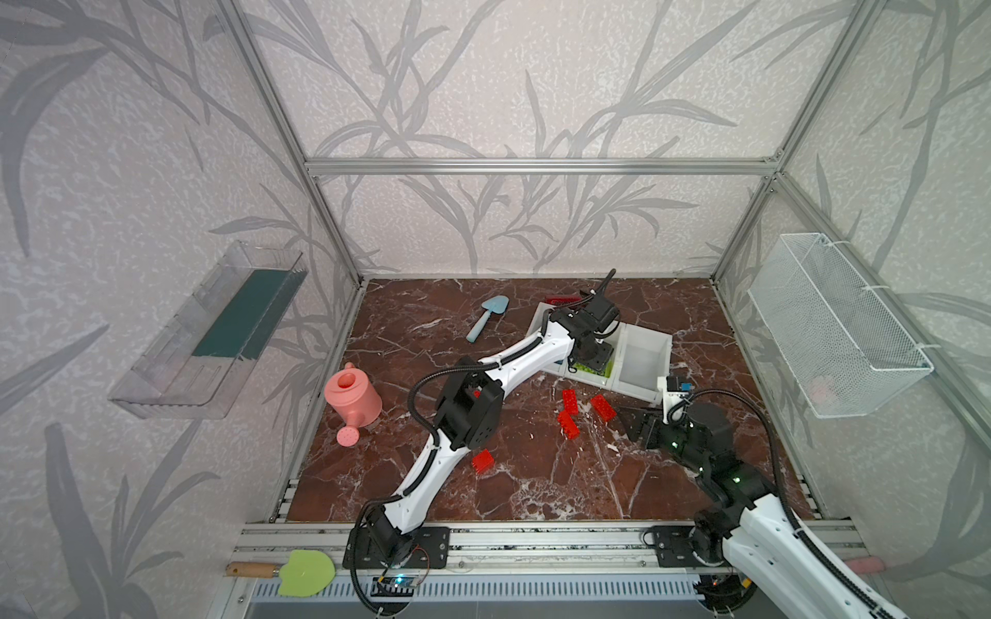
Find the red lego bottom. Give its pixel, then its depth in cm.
(483, 461), 84.0 cm
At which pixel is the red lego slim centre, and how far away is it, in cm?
(567, 423), 89.4 cm
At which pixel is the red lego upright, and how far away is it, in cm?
(571, 406), 92.9 cm
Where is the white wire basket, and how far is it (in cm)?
(822, 348), 81.5 cm
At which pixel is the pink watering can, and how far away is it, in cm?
(350, 389), 85.0 cm
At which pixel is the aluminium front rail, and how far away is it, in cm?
(499, 547), 76.4 cm
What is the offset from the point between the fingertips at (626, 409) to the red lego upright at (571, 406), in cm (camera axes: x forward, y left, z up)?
11.1, 10.5, -2.0
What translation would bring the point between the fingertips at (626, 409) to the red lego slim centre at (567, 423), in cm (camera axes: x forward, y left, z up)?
7.6, 11.9, -5.2
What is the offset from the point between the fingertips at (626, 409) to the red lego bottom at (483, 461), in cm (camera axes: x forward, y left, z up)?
2.2, 31.0, -12.0
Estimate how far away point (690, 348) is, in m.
1.059
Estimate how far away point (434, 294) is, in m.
1.195
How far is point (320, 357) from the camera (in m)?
1.075
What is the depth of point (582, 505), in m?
0.802
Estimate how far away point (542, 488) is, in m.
0.826
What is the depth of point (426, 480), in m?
0.615
